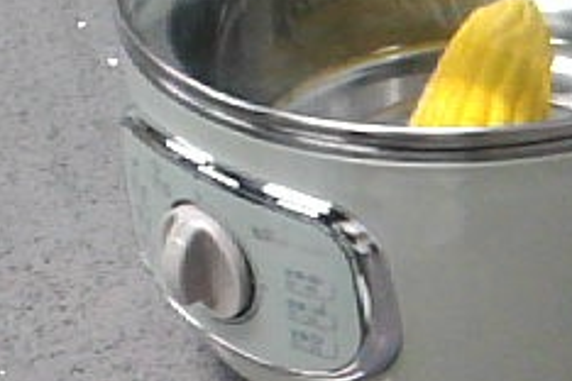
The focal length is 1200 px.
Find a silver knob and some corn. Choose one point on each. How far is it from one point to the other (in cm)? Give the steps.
Silver knob: at (204, 264), depth ≈ 37.4 cm
Corn: at (490, 76), depth ≈ 43.9 cm
Difference across the image ≈ 11.7 cm
Depth difference = 43.9 − 37.4 = 6.5 cm
Straight-line distance = √(difference across the image² + depth difference²) = √(11.7² + 6.5²) = 13.4 cm
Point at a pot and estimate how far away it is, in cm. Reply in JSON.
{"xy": [512, 282], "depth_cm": 35.5}
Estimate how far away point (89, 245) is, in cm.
53.2
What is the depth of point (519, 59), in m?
0.452
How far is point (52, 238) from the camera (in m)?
0.536
